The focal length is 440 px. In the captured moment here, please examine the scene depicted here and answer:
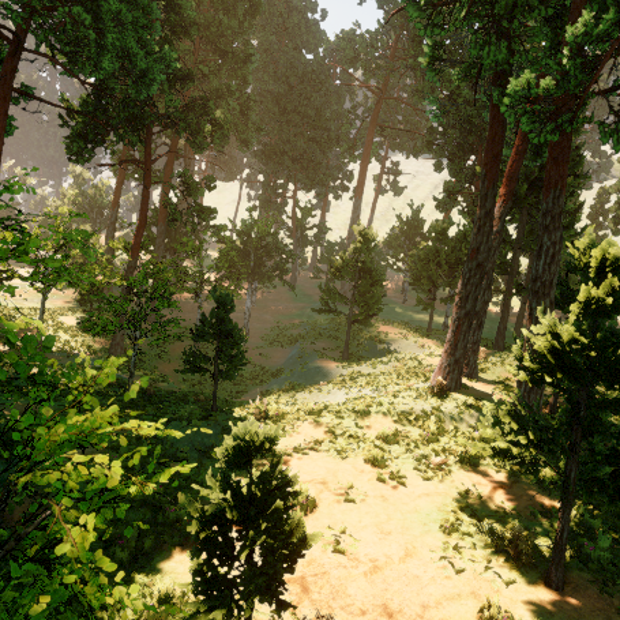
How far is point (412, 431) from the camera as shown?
531 inches

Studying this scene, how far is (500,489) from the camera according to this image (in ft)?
34.4

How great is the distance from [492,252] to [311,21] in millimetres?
43897

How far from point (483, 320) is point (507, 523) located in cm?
1034

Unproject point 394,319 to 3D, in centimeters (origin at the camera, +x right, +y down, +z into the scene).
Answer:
(816, 90, 4087)

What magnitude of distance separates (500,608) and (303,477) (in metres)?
5.14

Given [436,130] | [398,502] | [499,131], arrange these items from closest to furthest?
[398,502] < [499,131] < [436,130]

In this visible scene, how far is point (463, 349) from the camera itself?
15.5 metres

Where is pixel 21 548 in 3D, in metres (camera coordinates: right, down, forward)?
(-2.69, 2.24, 4.34)

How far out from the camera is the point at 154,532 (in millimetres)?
8936

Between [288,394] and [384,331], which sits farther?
[384,331]

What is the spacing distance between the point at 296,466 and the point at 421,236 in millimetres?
47598

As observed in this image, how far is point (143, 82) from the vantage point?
17146 mm

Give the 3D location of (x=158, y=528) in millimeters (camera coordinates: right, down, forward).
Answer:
(-2969, 4342, 8970)

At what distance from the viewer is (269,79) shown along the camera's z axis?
50912 millimetres

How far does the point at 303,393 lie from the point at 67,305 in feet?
78.0

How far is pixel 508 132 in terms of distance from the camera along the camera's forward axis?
1984cm

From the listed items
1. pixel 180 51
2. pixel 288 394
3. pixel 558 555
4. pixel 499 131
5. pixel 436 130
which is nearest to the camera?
pixel 558 555

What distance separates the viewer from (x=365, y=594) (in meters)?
7.46

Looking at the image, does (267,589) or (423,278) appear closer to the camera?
(267,589)

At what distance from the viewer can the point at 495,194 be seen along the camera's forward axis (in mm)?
14261

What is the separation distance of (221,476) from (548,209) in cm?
1040

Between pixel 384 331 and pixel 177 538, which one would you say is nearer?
pixel 177 538
